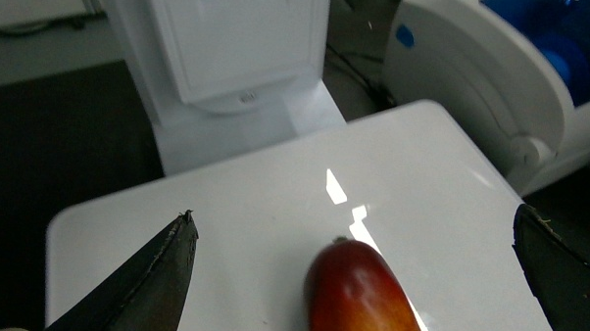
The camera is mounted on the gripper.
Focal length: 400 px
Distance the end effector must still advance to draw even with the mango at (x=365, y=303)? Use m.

approx. 0.06m

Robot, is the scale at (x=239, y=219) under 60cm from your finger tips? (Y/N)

Y

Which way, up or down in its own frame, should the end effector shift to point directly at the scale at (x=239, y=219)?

down

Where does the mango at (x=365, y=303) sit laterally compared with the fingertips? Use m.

right by 0.02m

